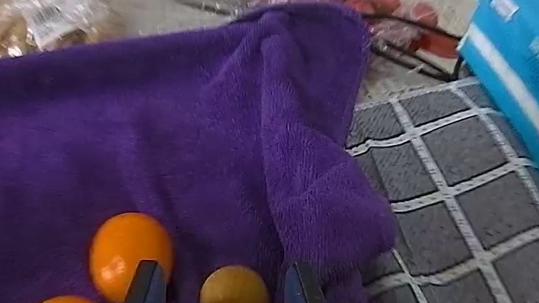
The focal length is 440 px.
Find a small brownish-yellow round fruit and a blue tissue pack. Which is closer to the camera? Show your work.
Small brownish-yellow round fruit: pixel (234, 296), depth ≈ 14.8 cm
Blue tissue pack: pixel (537, 60), depth ≈ 18.0 cm
Comparison: 14.8 < 18.0
Closer to the camera: small brownish-yellow round fruit
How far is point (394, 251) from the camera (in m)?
0.173
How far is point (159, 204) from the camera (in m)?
0.192
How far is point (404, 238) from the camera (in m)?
0.182
